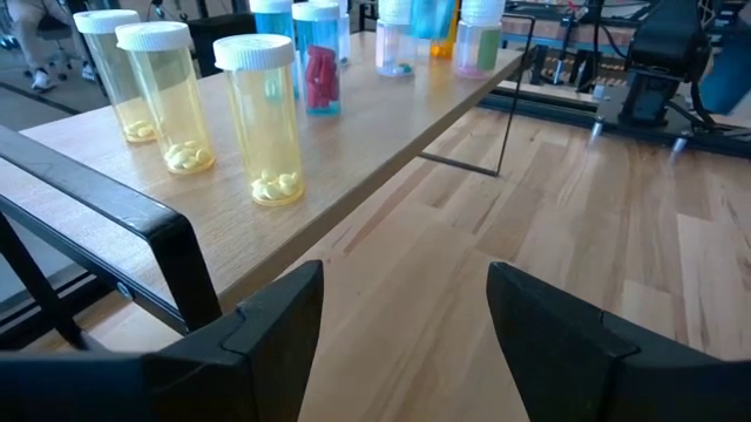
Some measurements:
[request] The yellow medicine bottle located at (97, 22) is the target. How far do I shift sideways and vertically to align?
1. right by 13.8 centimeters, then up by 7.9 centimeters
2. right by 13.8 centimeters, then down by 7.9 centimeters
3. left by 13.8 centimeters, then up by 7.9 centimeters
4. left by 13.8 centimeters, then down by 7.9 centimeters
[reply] 3
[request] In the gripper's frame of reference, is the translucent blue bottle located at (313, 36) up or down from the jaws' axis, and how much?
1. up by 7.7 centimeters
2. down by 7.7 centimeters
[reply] 1
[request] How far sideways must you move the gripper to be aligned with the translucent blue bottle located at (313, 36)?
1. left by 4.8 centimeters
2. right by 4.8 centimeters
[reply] 1
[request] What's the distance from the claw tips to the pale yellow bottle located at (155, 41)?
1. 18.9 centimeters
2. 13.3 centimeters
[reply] 2
